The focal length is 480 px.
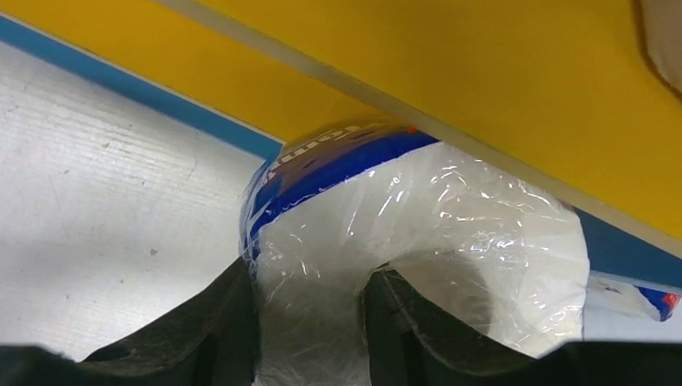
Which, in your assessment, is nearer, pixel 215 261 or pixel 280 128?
pixel 280 128

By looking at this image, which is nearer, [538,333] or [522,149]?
[522,149]

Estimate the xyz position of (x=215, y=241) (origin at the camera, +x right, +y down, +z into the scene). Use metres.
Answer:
(-0.097, 0.038, 0.364)

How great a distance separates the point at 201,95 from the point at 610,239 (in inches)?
7.96

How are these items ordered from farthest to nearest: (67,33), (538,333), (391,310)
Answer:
(67,33) → (538,333) → (391,310)

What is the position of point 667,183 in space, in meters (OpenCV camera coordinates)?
(0.081, -0.002, 0.121)

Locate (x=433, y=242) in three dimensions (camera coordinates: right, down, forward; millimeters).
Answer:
(25, 13, 129)

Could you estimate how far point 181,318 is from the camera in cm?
8.9

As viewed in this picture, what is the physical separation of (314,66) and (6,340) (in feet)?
1.166

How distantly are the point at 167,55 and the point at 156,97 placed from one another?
0.137 metres

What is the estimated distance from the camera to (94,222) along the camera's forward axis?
346 mm

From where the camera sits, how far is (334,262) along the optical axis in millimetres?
124

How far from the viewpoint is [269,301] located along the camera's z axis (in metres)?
0.123

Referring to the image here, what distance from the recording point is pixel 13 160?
33.5cm

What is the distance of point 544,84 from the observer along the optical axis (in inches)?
4.49

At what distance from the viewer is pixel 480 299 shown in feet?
0.447

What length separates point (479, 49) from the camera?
0.111m

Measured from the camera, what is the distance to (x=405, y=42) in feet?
0.351

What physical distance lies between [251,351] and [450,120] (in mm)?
75

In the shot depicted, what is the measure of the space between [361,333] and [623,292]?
28.6 cm

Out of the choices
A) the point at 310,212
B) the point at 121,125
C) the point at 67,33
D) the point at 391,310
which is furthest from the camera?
the point at 121,125

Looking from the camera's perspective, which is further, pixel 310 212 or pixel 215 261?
pixel 215 261

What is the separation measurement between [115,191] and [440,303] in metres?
0.293
